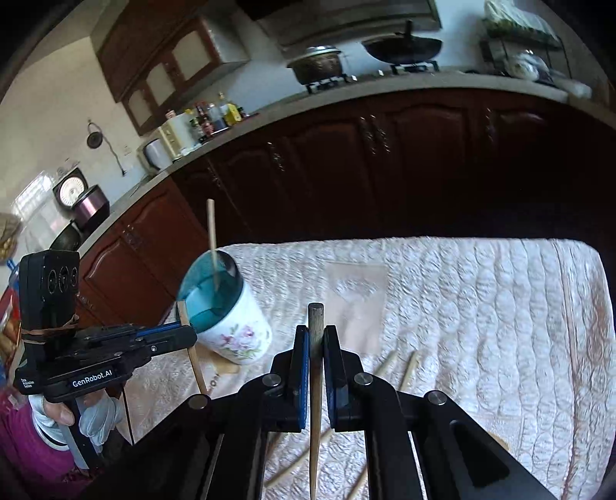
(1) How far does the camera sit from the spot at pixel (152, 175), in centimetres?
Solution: ~142.7 centimetres
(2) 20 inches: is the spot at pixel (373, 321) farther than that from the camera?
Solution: No
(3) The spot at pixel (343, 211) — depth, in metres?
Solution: ~1.013 metres
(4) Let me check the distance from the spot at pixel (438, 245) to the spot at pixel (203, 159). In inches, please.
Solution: ~45.9 inches
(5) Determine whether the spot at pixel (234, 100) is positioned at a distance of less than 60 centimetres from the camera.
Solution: No
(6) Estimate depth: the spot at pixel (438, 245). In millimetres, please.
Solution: ~302 millimetres
